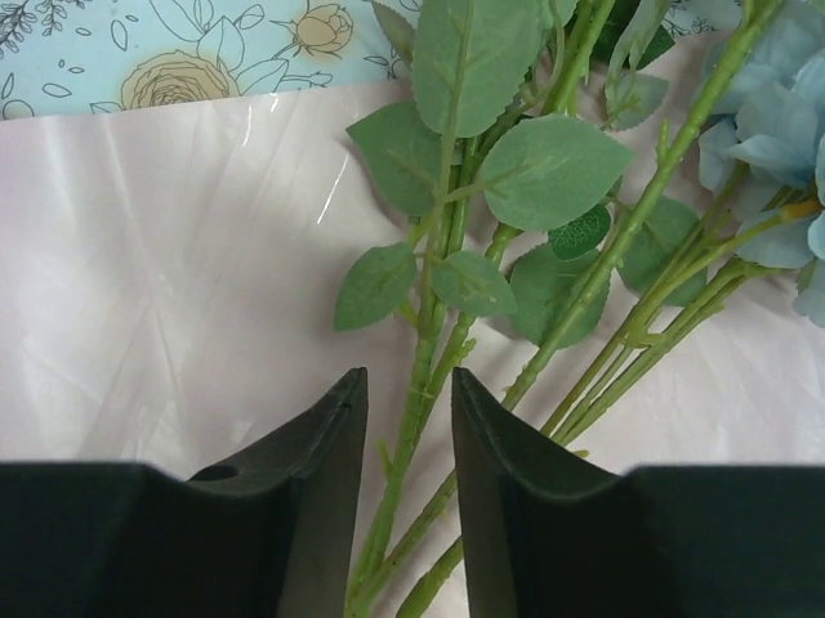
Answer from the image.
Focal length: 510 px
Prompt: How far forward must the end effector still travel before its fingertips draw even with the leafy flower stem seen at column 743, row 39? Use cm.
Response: 8.6

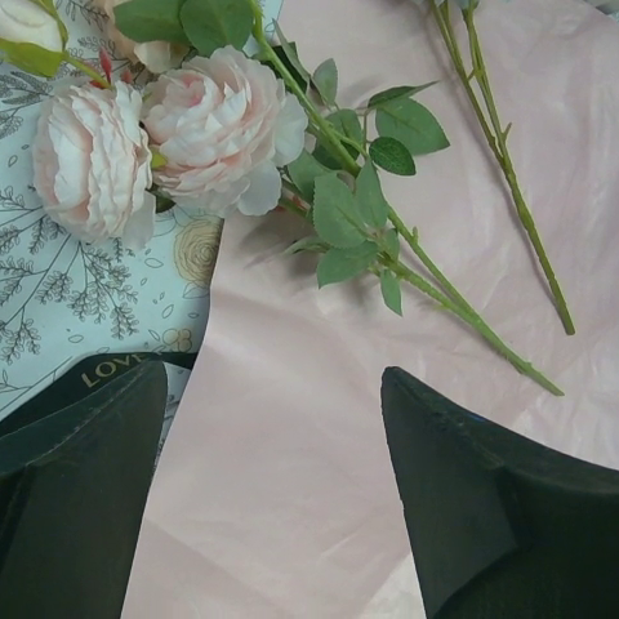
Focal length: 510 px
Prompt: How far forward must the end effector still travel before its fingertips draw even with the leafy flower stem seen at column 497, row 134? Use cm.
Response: 24.5

